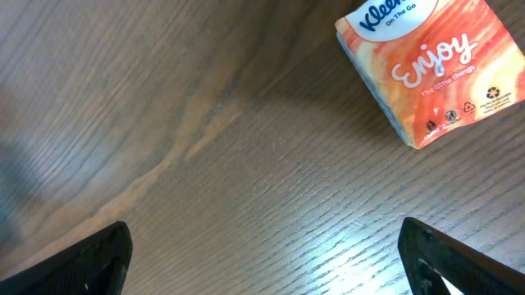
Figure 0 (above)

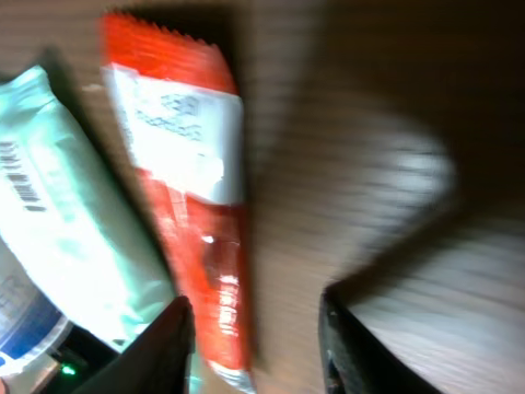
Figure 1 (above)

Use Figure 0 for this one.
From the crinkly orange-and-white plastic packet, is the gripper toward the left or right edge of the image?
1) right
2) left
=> 2) left
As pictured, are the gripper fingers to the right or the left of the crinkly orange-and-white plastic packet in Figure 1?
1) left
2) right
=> 2) right
